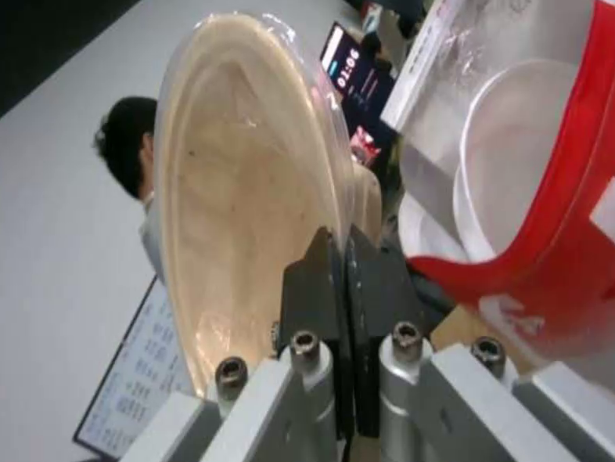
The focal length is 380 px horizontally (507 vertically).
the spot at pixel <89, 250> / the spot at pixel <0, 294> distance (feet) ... 1.8
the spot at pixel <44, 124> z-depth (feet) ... 10.0
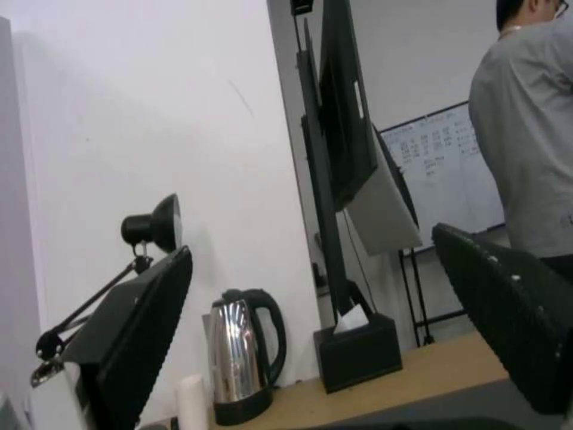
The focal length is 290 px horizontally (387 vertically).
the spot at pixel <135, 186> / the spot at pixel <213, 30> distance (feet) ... 1.4
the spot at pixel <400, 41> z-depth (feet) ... 10.0
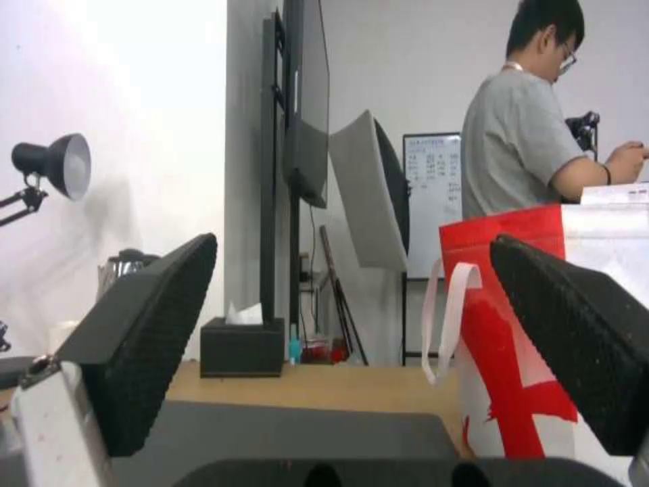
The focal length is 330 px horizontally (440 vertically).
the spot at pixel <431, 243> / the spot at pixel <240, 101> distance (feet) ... 6.8
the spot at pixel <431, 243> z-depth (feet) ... 9.0
